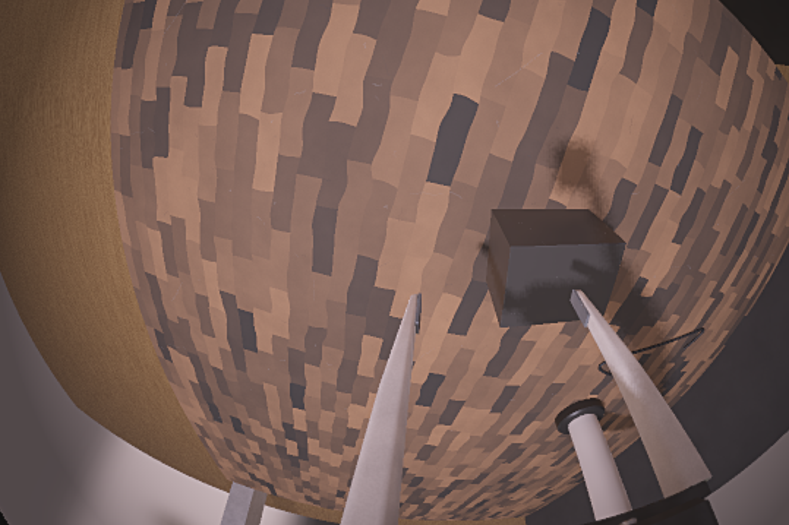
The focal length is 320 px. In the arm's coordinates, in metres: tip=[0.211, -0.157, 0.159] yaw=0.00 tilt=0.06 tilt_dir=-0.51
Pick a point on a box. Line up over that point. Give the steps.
Box: pixel (549, 263)
Where the gripper would land: (468, 208)
Gap right in the picture ≈ 0.053 m
Gap up in the picture ≈ -0.017 m
Picture right, in the arm's axes = (cos(yaw), sin(yaw)) = (cos(0.00), sin(0.00)) = (1.000, 0.000)
Picture up, in the arm's axes = (-sin(yaw), cos(yaw)) = (0.000, 1.000)
Move = gap right · picture right + gap up · picture up = 0.053 · (1.000, 0.000) + (-0.017) · (0.000, 1.000) = (0.053, -0.017) m
Target = tip + move = (0.211, -0.157) + (0.053, -0.017) = (0.264, -0.174) m
Distance to move = √(0.053² + (-0.017)²) = 0.056 m
Already lined up (within 0.02 m)? 0.056 ≥ 0.02, so no
